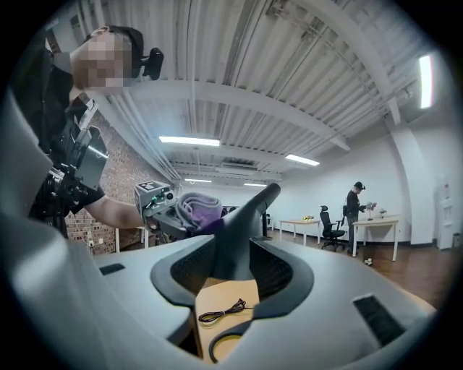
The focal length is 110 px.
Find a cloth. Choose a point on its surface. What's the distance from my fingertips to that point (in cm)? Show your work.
Where the fingertips would meet: pixel (225, 232), depth ~ 10.7 cm
Cloth: pixel (198, 209), depth ~ 16.3 cm
Forward = object depth - fingertip depth = 16.3 - 10.7 = 5.6 cm
Right of the fingertips ~ -4.6 cm
Down from the fingertips ~ -0.8 cm
Total distance = sqrt(forward**2 + right**2 + down**2) = sqrt(5.6**2 + (-4.6)**2 + (-0.8)**2) = 7.3 cm
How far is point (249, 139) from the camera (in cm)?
271.8
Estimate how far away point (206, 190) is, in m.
4.818
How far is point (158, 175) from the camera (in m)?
3.586
